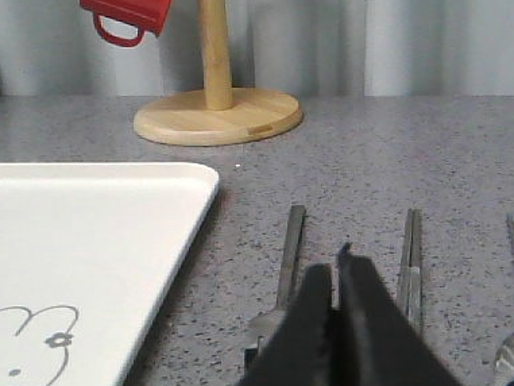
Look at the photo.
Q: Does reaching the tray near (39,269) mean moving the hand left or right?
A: left
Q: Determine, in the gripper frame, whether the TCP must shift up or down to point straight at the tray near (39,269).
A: down
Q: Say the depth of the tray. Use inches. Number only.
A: 14.0
